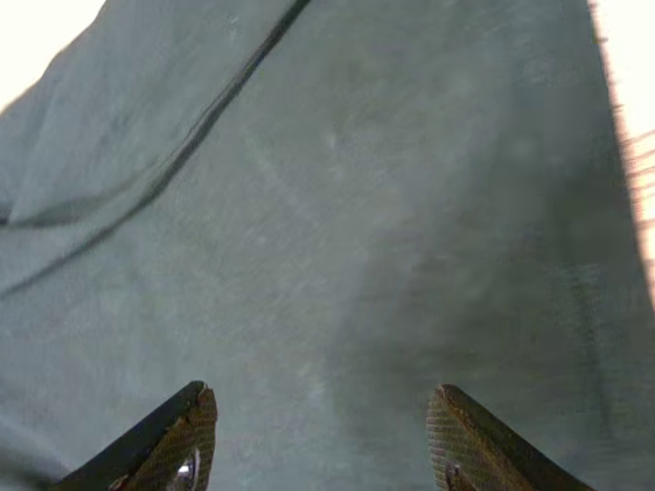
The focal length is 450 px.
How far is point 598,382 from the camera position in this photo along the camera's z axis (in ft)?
0.483

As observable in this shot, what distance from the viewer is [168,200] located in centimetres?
19.6

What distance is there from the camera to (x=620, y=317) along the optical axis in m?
0.142

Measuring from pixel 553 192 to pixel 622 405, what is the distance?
0.243 feet

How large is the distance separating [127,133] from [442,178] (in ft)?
0.456

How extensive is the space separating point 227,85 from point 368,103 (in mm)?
59

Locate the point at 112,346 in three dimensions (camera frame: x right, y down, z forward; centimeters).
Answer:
(-11.0, 5.2, 22.5)

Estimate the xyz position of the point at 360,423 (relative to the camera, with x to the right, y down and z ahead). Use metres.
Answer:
(0.013, 0.073, 0.182)

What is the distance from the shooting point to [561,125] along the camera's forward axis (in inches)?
5.42

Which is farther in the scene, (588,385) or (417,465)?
(417,465)

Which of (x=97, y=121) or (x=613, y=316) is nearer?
(x=613, y=316)

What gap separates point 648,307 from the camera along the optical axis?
0.453 ft

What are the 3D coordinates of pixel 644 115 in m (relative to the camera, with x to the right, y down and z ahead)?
(0.093, -0.038, 0.130)

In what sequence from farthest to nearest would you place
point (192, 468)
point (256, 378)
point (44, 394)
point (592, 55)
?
1. point (44, 394)
2. point (256, 378)
3. point (592, 55)
4. point (192, 468)

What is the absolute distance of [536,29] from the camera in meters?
0.135

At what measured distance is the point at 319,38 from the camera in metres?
0.159

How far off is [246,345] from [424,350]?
0.077 metres

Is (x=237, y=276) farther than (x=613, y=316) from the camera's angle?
Yes

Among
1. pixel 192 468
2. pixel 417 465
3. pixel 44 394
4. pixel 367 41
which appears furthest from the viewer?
pixel 44 394

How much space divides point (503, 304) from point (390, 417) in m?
0.064

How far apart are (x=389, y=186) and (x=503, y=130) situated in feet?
0.137

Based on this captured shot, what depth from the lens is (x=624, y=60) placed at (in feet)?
0.424

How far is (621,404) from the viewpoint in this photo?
146 millimetres
